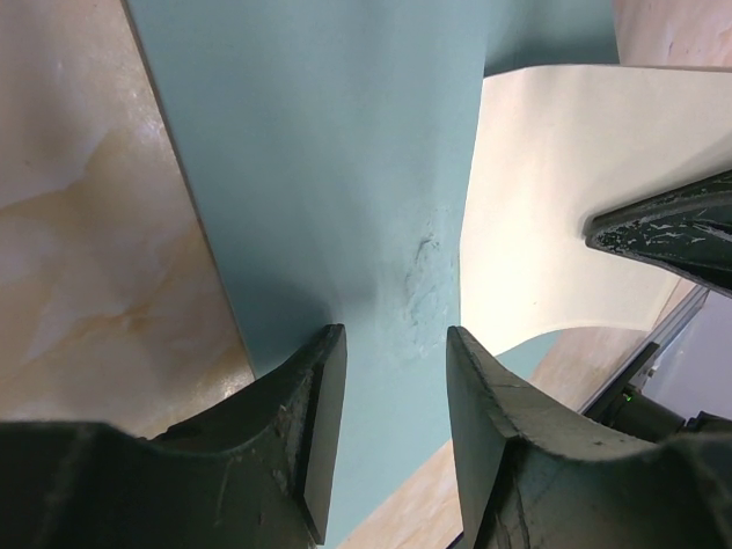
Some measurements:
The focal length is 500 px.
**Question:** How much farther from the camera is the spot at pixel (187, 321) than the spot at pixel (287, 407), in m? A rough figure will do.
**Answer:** 0.03

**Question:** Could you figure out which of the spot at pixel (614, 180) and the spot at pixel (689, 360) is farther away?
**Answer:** spot at pixel (689, 360)

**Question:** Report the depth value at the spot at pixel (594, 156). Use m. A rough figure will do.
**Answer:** 0.17

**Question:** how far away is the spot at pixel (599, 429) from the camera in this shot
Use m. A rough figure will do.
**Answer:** 0.08

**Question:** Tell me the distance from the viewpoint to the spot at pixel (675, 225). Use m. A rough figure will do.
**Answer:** 0.17

